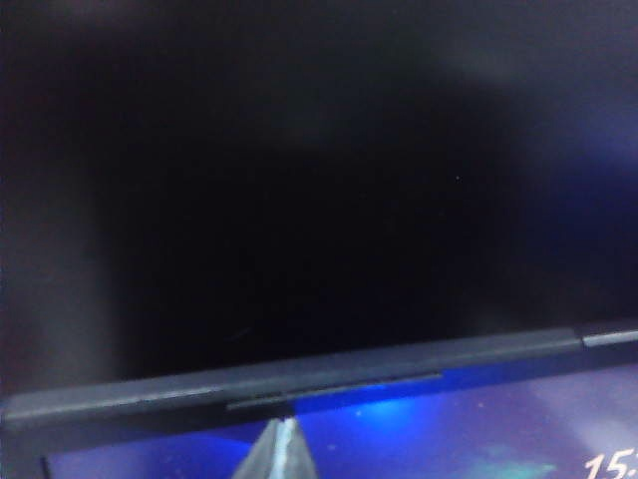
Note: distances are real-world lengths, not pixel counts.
measured distance pixel (28, 219) to pixel (42, 76) = 5 cm
depth of pixel (84, 35) = 16 cm
viewer distance to pixel (42, 76) = 16 cm
pixel (15, 84) range from camera = 16 cm
lens-to-pixel (28, 219) distance = 17 cm
